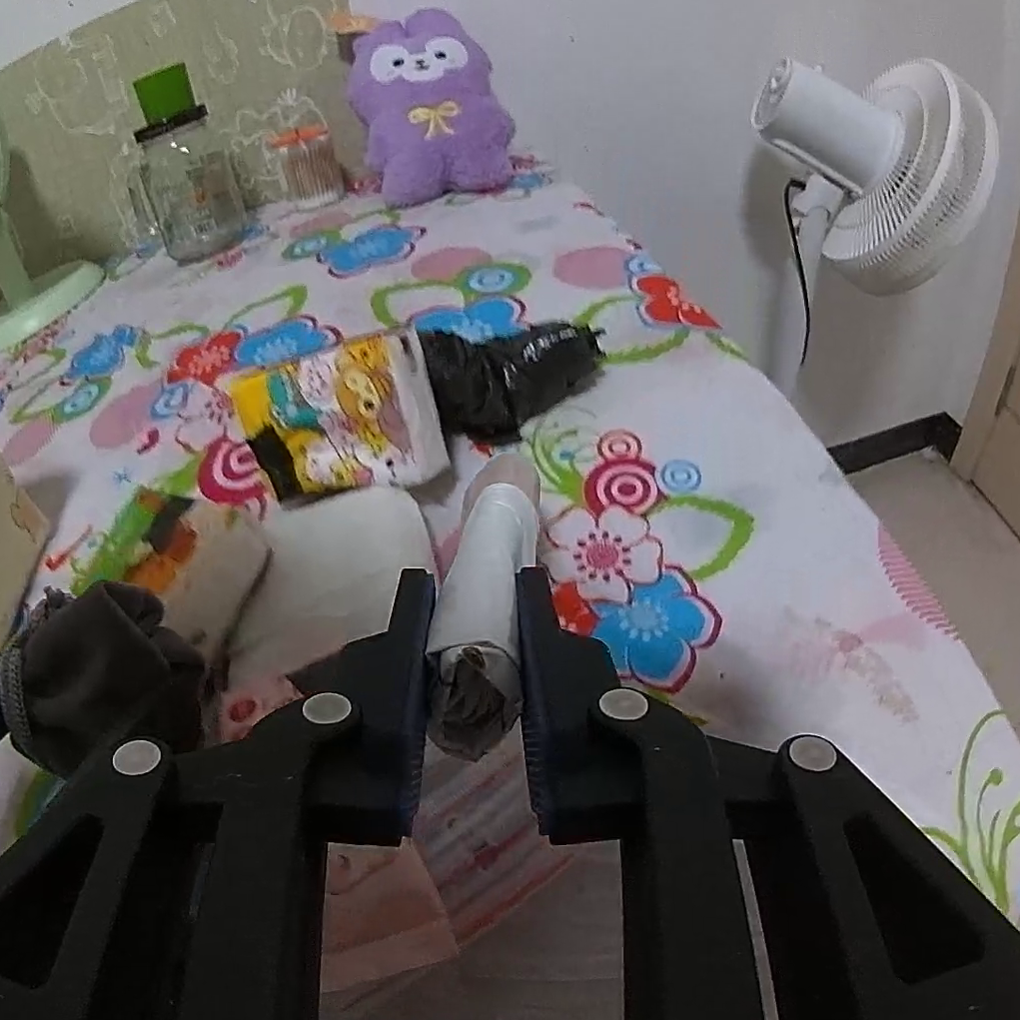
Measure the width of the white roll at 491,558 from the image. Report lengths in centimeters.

I'd say 1.5 cm.

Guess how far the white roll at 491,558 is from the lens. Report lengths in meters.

Its depth is about 0.121 m.

